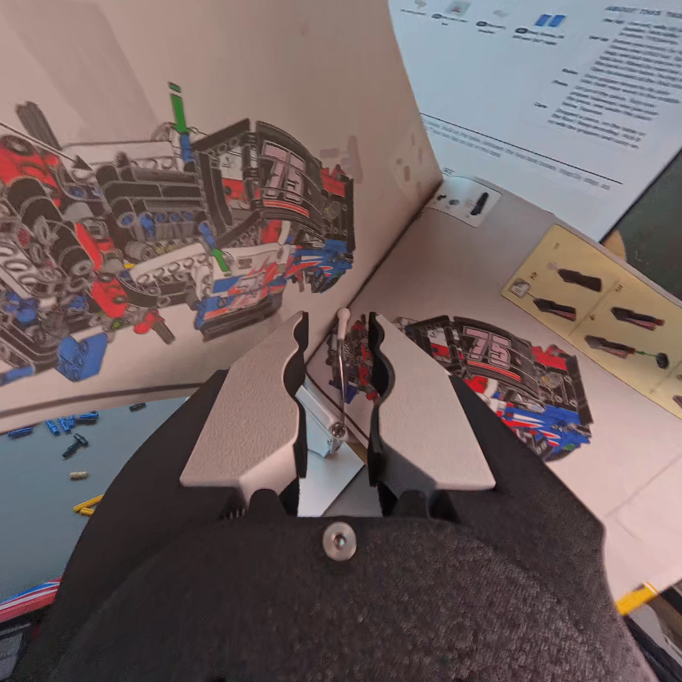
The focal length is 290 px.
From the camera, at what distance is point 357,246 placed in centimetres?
18.2

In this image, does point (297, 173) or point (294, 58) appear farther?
point (297, 173)

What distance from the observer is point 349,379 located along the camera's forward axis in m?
0.22

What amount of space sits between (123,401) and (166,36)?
11.3 cm

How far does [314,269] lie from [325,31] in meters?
0.09

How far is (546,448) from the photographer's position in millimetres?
188

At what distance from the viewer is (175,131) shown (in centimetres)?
8.3

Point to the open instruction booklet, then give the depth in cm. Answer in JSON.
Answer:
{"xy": [258, 184], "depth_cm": 11.1}

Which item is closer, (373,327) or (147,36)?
(147,36)

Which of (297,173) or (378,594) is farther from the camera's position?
(297,173)

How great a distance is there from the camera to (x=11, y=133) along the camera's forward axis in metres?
0.06

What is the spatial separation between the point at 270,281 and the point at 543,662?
138mm

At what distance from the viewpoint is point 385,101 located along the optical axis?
0.14m

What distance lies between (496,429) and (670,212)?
0.692 feet

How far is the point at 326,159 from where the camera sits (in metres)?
0.13

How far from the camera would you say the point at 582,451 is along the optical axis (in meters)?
0.18

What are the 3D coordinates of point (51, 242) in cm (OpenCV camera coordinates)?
(-7.5, -2.5, 7.4)

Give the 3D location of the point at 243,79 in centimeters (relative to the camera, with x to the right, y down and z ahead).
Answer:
(-3.1, -8.2, 9.0)
